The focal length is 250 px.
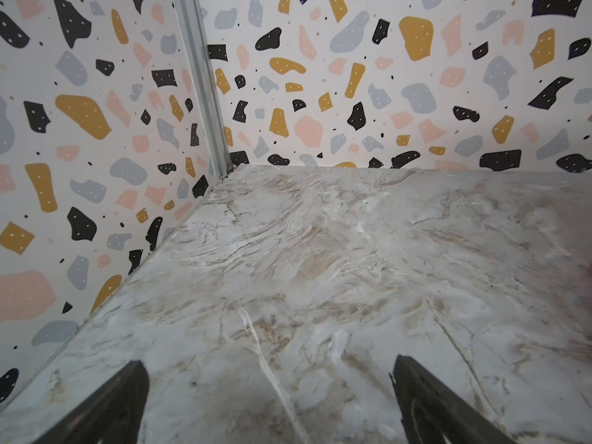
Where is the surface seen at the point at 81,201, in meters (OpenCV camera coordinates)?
(-0.265, -0.023, 0.281)

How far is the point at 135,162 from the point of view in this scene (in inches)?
14.02

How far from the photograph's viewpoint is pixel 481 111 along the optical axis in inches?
17.45

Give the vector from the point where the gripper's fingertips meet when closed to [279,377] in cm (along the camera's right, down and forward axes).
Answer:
(-0.4, 5.9, 9.5)

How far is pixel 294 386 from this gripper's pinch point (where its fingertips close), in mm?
110

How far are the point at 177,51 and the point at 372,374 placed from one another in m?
0.518

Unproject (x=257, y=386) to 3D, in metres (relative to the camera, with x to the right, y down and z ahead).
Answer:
(-0.030, 0.117, 0.182)

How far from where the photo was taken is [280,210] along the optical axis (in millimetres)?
383

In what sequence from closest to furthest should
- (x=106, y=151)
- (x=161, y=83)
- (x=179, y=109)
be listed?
(x=106, y=151)
(x=161, y=83)
(x=179, y=109)

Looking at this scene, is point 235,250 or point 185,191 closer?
point 235,250

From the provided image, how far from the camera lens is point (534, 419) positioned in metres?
0.168

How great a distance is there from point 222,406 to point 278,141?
0.473 metres

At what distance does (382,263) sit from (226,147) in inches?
17.01

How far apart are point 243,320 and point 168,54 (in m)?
0.421

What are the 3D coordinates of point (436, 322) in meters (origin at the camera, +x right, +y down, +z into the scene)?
(0.119, 0.082, 0.224)

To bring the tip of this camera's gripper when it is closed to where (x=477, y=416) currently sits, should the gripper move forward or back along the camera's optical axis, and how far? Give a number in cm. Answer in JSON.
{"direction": "back", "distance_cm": 3.4}

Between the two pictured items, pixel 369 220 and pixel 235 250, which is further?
pixel 369 220

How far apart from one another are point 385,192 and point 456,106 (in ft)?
0.618

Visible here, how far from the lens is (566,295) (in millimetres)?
244

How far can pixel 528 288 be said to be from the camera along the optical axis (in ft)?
0.820

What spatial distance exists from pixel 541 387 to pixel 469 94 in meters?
0.405

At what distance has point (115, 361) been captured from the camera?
198mm

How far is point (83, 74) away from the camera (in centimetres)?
27.9

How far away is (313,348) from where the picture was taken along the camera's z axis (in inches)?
8.15

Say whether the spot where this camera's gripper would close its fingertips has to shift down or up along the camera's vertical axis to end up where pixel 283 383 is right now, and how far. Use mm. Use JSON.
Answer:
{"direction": "down", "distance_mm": 61}

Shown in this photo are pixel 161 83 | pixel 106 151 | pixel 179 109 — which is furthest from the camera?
pixel 179 109
